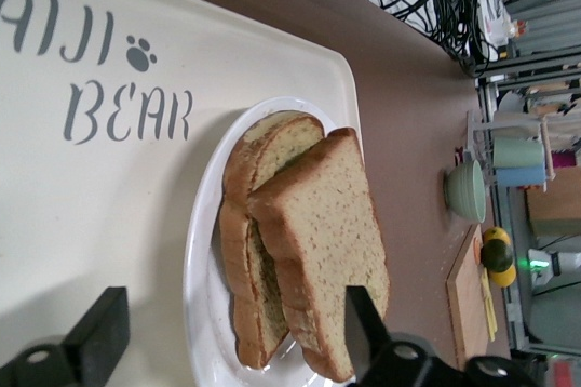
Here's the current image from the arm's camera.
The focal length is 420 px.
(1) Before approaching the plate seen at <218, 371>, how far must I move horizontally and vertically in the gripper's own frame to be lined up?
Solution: left 14 mm, then down 64 mm
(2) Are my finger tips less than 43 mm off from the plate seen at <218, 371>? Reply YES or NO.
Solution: NO
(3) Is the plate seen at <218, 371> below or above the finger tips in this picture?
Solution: below
